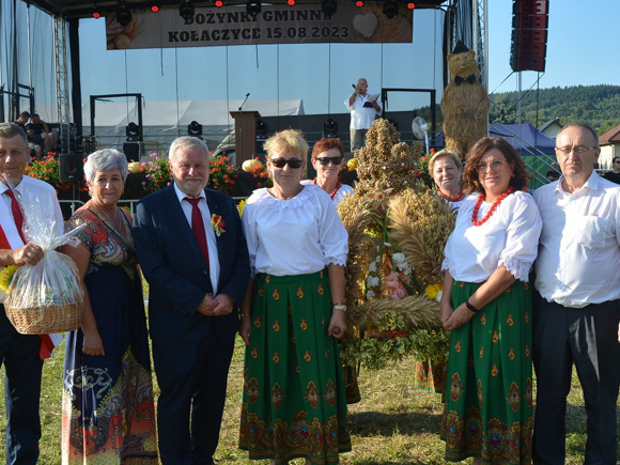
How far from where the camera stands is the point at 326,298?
373 cm

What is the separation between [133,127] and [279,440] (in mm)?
14266

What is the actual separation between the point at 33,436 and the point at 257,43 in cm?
1532

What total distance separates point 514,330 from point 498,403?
0.37m

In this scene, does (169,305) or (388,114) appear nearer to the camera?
(169,305)

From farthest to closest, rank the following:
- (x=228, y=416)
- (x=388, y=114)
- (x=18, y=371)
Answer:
(x=388, y=114)
(x=228, y=416)
(x=18, y=371)

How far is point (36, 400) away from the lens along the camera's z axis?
3.43 meters

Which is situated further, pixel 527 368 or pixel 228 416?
pixel 228 416

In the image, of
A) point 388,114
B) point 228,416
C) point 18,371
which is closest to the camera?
point 18,371

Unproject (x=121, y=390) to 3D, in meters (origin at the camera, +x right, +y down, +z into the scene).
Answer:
(-0.95, 0.79, 3.53)

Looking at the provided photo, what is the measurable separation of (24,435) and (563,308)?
8.83 feet

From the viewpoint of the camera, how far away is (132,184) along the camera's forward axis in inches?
451

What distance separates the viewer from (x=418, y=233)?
3.94 metres

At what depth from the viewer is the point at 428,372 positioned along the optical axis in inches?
188

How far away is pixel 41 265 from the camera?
3028 mm

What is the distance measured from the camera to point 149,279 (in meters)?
3.40

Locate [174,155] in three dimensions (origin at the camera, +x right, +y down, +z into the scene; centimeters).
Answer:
(-68, -39, 355)

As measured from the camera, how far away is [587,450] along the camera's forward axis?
3.65m

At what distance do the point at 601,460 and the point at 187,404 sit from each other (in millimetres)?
2086

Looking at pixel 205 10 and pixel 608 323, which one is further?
pixel 205 10

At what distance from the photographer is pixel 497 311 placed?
349 centimetres

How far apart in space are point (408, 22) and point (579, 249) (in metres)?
14.7

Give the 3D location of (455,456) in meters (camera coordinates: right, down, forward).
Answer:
(0.74, 1.14, 3.62)
